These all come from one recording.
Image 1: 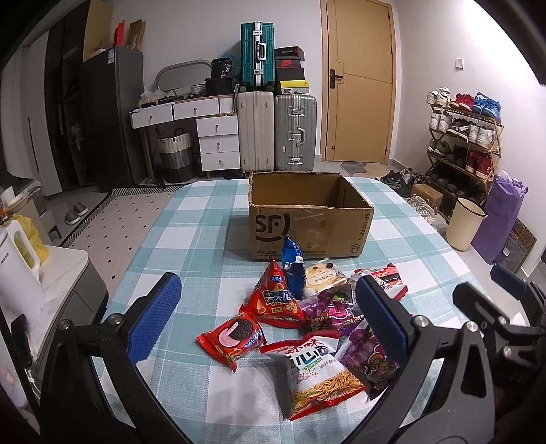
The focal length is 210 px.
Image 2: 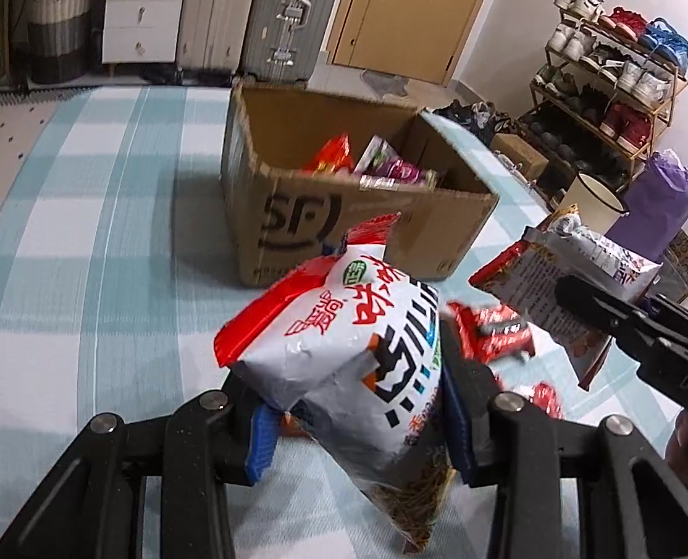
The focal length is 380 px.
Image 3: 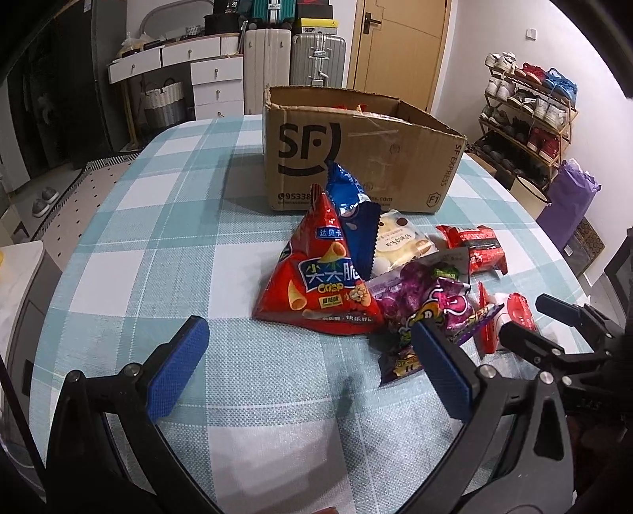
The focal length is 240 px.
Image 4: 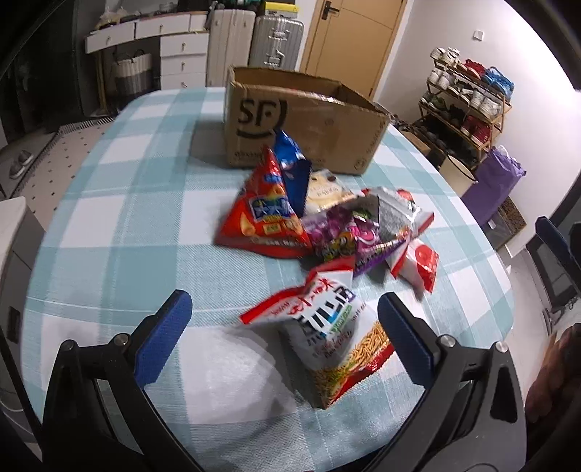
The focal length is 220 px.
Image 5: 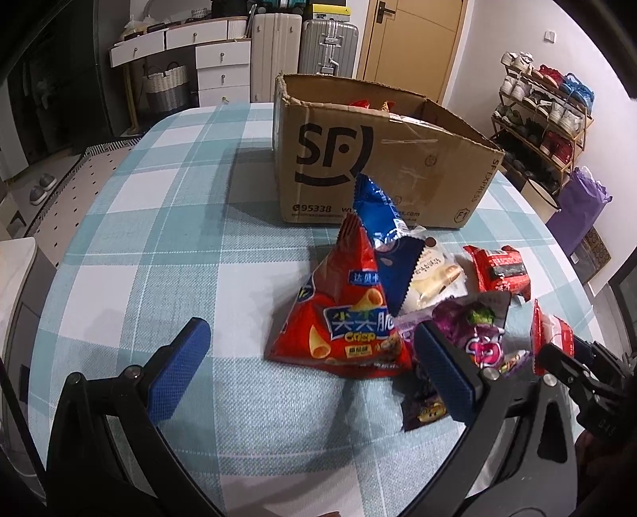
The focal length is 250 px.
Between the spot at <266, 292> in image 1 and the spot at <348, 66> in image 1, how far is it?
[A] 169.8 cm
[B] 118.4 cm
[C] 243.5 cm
C
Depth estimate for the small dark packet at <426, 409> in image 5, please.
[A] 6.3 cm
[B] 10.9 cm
B
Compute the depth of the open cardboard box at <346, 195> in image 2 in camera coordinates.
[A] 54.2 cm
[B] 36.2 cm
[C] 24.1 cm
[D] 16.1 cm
C
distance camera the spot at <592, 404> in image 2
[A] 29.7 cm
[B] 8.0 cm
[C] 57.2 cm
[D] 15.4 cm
A
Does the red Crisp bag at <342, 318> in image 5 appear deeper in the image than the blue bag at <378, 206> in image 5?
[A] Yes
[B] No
B
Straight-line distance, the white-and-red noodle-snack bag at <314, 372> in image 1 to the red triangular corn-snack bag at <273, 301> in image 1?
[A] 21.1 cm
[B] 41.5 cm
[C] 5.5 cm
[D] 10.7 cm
D
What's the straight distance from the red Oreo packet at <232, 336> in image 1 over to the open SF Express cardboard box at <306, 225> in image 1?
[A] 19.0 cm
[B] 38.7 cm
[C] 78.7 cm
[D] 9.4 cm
A
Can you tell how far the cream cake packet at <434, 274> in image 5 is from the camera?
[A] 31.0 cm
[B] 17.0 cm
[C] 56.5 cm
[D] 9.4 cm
B
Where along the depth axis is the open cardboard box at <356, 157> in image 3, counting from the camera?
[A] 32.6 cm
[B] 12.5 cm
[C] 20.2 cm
C
